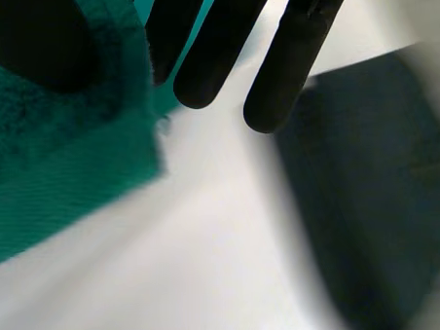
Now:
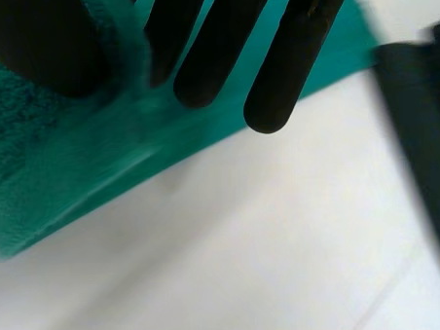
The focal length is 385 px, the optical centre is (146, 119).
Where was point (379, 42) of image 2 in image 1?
hidden
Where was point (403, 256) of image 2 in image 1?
[282, 280]
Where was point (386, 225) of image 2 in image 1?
[268, 253]
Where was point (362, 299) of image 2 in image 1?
[244, 322]
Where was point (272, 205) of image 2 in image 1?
[162, 241]
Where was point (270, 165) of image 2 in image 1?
[163, 203]
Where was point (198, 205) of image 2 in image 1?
[90, 245]
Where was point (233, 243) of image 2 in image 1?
[124, 279]
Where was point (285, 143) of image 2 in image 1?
[178, 182]
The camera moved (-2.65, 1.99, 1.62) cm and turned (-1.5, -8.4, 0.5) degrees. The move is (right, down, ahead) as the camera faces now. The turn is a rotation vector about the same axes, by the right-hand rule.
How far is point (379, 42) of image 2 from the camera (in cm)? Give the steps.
Same point in image 1: hidden, so can't triangulate
Estimated depth ~ 28.3 cm
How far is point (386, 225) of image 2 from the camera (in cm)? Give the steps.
Same point in image 1: (268, 253)
Lens distortion: small
Corrected for the turn = (268, 253) rotated by (1.5, 8.4, -0.5) degrees = (333, 248)
Shift in x = 333 - 386 = -53 px
Pixels from centre = 333 - 146 = 187 px
Depth = (focal length * move right - pixels from centre * move ahead) / shift = (385 * (-2.65) - 187 * 1.62) / (-53) = (-1020.25 - 302.94) / (-53) = -1323.19 / (-53) = 25.0 cm
